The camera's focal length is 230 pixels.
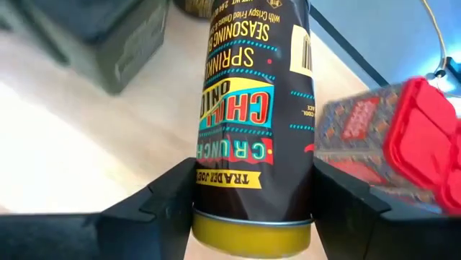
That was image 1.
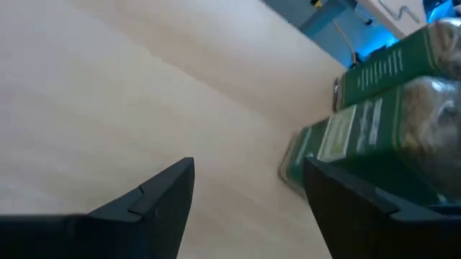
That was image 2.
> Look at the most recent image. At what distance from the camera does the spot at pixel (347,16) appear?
2.500 metres
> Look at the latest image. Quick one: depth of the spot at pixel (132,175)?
0.110 metres
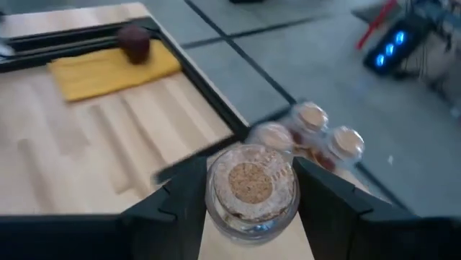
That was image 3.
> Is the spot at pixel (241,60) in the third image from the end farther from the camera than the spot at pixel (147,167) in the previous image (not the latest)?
no
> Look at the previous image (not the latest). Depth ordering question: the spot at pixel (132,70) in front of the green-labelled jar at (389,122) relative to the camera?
no
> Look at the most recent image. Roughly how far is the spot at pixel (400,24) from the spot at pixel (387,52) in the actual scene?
0.242 metres
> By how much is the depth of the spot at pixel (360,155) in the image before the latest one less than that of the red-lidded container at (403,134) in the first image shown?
0.034 metres
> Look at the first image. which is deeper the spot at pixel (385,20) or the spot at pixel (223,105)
the spot at pixel (385,20)
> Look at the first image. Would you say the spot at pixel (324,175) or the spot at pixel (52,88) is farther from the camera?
the spot at pixel (52,88)
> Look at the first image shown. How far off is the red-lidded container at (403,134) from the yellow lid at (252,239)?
0.118 metres
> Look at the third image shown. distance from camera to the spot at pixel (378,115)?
1.906 metres
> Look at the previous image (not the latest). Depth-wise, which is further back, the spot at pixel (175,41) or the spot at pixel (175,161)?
the spot at pixel (175,41)
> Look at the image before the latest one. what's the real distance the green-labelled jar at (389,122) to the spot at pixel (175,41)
0.123 metres
